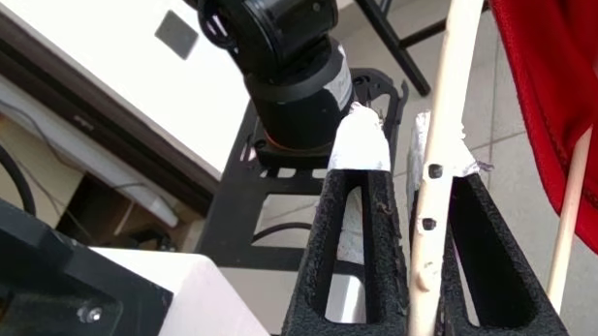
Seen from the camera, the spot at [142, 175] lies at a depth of 157.1 centimeters.
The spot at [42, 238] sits 19.7 centimeters from the camera.
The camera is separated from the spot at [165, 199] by 166.5 centimeters.
